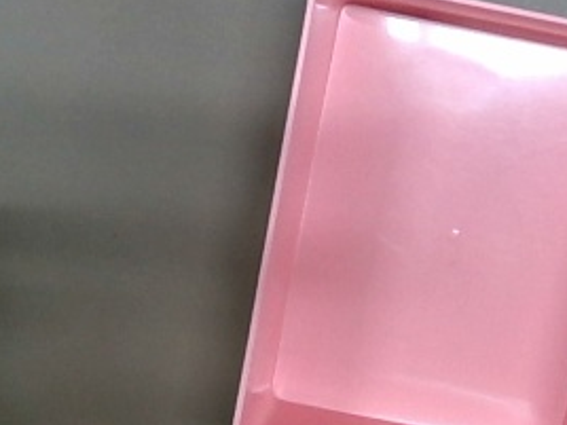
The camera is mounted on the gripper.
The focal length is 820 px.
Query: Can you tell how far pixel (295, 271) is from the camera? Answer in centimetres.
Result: Roughly 60.8 cm from the viewpoint.
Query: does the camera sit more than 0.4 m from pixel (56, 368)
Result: Yes.
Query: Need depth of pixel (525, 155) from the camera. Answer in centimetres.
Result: Close to 56.5 cm.
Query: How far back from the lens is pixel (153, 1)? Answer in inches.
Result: It's 23.0 in away.
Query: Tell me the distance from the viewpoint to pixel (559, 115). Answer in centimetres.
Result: Depth: 55.5 cm.
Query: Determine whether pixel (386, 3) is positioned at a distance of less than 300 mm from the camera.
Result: No.
